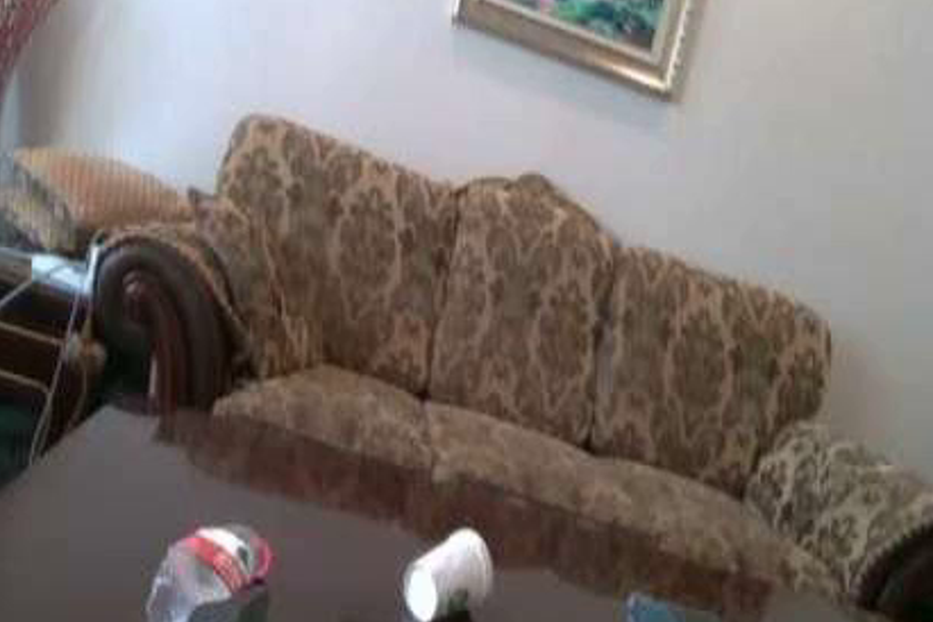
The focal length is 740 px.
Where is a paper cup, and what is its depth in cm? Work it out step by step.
Position in the image: (448, 582)
Endpoints: (408, 609), (488, 553)
Size in pixels = sqrt((488 - 408)^2 + (609 - 553)^2) = 98 px
True size: about 11.3 cm
Distance = focal length * true size / size in pixels = 740 * 11.3 / 98 = 85.3 cm
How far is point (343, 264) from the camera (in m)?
2.31
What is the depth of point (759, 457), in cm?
238.8
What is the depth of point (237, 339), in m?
1.82
